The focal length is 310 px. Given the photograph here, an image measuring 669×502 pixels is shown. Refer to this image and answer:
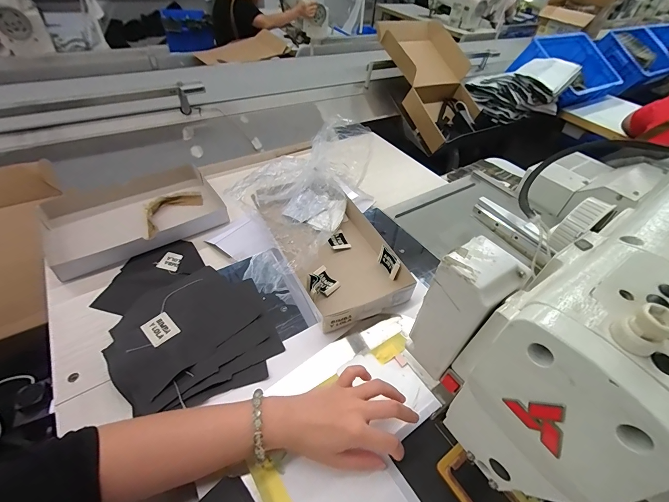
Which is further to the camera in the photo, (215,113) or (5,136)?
(215,113)

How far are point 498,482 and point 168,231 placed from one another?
0.566 meters

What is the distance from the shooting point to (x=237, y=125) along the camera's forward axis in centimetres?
108.2

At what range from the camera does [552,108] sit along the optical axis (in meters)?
1.451

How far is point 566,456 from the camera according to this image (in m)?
0.183

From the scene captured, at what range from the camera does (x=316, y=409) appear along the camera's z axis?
1.075 ft

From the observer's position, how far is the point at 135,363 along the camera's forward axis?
390 millimetres

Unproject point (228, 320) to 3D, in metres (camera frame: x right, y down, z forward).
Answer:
(-0.151, 0.099, 0.448)

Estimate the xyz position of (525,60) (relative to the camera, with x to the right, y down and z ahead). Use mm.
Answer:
(952, -950, 1569)

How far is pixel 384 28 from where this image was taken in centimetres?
130.1

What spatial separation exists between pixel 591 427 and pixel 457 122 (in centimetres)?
145.8

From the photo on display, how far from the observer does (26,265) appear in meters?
0.745

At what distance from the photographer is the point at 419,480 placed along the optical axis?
32.7 centimetres

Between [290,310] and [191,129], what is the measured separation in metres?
0.817

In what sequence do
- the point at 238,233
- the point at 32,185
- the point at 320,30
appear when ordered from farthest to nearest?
the point at 320,30 → the point at 32,185 → the point at 238,233

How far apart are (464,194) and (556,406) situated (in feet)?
2.060

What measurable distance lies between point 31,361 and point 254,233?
53.2 centimetres

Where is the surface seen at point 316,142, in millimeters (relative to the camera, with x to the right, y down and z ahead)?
(-35, -209, 608)

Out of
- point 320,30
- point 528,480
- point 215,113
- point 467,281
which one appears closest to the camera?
point 467,281

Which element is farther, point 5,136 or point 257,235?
point 5,136

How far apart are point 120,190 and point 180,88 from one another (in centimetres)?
50.0

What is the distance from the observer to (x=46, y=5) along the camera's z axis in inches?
70.48

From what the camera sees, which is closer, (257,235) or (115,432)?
(115,432)
